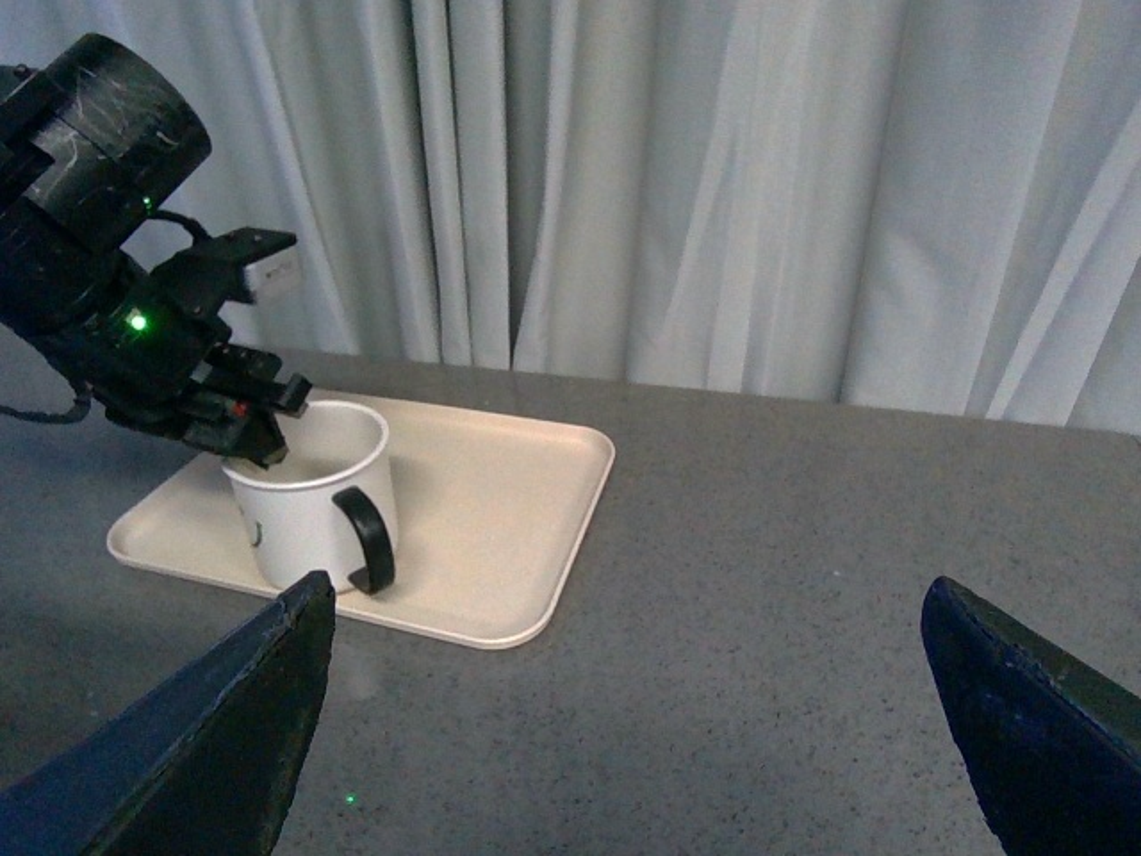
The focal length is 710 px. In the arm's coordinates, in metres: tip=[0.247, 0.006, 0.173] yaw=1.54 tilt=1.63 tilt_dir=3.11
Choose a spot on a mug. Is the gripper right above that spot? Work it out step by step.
Mug: pixel (318, 512)
Going straight down, the gripper lands: below the image
Offset right in the image ≈ -0.150 m
Offset up in the image ≈ 0.246 m
Image right, in the arm's axes = (cos(yaw), sin(yaw)) = (cos(1.54), sin(1.54)) = (0.031, 1.000)
Image up, in the arm's axes = (-sin(yaw), cos(yaw)) = (-1.000, 0.031)
Move = offset right * image right + offset up * image up = -0.150 * (0.031, 1.000) + 0.246 * (-1.000, 0.031) = (-0.251, -0.142) m
Goal = tip + move = (0.247, 0.006) + (-0.251, -0.142) = (-0.004, -0.136) m
Distance to move = sqrt((-0.251)^2 + (-0.142)^2) = 0.288 m
Lined up (within 0.02 m)? 0.288 >= 0.02, so no
